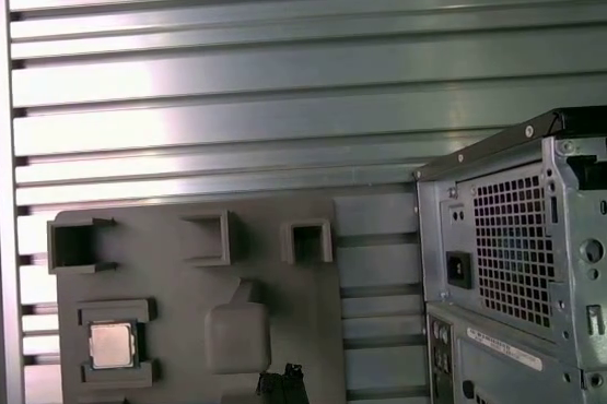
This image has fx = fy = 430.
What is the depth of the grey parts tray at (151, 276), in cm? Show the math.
Physical size: about 21.9 cm
Edge pixels: (60, 340), (340, 314)
Apparent size = sqrt((340 - 60)^2 + (340 - 314)^2) = 281 px
Distance = focal length * physical size / apparent size = 430 * 21.9 / 281 = 33.5 cm
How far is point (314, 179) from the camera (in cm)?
34.3
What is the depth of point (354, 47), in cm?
34.6
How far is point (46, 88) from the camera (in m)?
0.35
